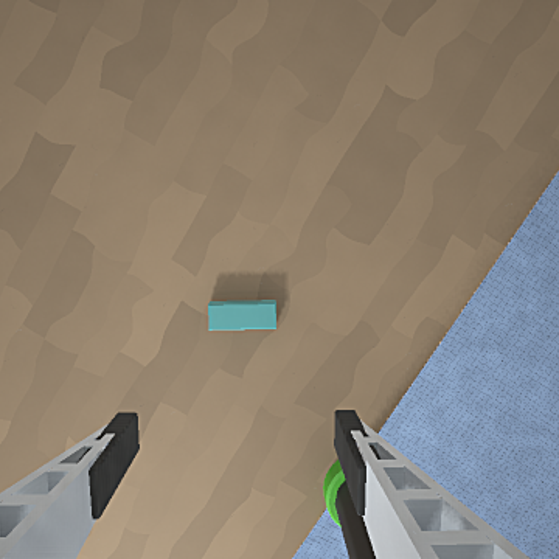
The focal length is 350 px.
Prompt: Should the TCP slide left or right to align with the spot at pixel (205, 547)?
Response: left

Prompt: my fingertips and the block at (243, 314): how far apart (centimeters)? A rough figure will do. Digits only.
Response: 22

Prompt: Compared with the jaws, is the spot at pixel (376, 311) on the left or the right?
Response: right

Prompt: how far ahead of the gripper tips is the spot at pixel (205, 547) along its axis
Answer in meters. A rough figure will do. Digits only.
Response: 0.24

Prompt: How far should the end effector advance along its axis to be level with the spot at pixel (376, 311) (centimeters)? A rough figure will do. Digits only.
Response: 24

